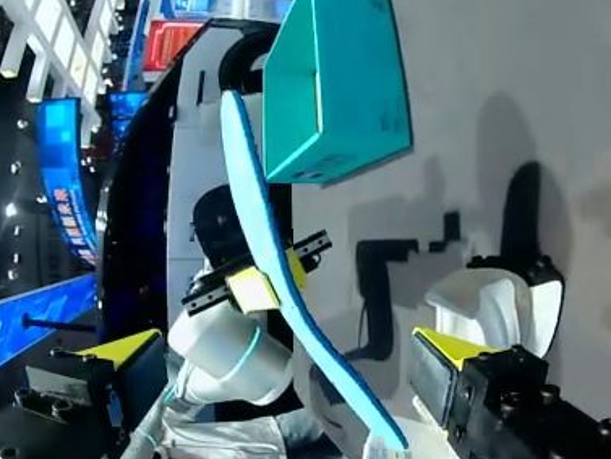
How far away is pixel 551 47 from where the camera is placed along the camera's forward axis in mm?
224

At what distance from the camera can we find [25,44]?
3.901 meters

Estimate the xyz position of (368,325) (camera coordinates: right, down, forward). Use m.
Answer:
(0.113, 0.169, 0.588)

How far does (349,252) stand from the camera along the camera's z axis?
671 millimetres

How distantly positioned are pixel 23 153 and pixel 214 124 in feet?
15.741

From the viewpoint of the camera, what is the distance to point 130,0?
5.451m

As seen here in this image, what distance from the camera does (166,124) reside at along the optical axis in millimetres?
2533

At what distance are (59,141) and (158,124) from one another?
4.092 meters

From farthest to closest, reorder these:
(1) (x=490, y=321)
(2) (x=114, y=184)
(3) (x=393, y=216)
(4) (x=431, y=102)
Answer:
(2) (x=114, y=184), (3) (x=393, y=216), (4) (x=431, y=102), (1) (x=490, y=321)

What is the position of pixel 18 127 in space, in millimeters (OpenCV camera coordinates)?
(-5085, -1763, 4335)

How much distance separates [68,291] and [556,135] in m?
7.122

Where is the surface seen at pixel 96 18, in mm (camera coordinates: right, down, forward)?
(-4325, -4370, 5192)

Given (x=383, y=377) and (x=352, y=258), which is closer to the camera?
(x=383, y=377)

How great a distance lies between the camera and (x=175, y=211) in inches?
97.27

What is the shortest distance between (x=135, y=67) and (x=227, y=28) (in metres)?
4.311

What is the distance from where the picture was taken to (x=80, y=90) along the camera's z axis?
17.925 ft

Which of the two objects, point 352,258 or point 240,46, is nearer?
point 352,258

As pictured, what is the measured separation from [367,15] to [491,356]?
1.711ft

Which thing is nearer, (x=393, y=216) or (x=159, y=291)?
(x=393, y=216)

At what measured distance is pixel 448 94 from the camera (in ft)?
1.251

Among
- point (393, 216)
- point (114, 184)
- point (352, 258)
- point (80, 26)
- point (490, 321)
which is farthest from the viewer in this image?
point (80, 26)

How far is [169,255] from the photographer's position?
2.453 meters

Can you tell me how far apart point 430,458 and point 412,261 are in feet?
0.929
